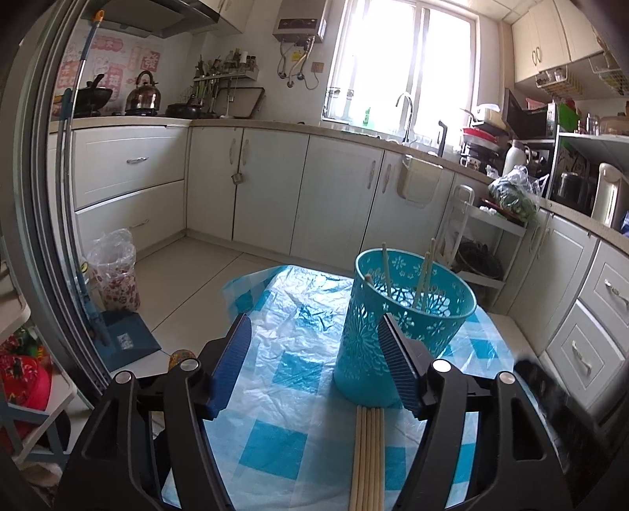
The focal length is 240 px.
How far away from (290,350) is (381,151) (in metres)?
1.02

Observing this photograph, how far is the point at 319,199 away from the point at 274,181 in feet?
0.82

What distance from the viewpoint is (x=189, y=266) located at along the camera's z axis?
46.63 inches

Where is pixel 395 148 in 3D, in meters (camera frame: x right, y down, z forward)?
(0.386, -0.503, 1.014)

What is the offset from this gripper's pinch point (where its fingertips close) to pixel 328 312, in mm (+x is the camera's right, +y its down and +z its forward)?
(25, 60, 266)

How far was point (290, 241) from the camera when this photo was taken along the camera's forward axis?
1323 mm

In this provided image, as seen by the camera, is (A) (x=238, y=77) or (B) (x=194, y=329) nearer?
(B) (x=194, y=329)

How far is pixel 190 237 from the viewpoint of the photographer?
146.8 cm

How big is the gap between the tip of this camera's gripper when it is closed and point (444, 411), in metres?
0.09

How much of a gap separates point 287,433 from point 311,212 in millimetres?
1108

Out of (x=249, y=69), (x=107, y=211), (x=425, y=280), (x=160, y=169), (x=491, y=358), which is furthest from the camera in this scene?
(x=249, y=69)

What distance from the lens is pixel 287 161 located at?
3.771ft

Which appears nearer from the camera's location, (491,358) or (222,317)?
(491,358)

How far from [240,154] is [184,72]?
1.15 metres

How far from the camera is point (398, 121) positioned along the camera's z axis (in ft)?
4.72

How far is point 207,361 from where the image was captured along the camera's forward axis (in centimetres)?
7.7

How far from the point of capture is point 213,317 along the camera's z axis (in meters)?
0.91

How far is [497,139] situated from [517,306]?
1.04 meters

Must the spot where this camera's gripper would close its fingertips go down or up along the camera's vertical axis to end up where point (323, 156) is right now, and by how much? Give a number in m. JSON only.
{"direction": "up", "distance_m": 0.513}

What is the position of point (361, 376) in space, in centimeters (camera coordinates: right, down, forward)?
(5.0, 12.5, 22.4)

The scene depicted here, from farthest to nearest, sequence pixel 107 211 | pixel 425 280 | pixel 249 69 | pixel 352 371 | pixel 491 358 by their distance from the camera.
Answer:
pixel 249 69, pixel 107 211, pixel 491 358, pixel 425 280, pixel 352 371

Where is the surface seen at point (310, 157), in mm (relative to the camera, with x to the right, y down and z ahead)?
(-13, -480, 1120)

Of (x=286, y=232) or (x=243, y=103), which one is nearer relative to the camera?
(x=286, y=232)

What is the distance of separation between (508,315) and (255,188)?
142.3 centimetres

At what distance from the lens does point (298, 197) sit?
3.976ft

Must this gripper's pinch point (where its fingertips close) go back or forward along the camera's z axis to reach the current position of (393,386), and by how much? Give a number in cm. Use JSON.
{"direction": "forward", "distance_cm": 8.3}

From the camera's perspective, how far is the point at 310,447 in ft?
0.61
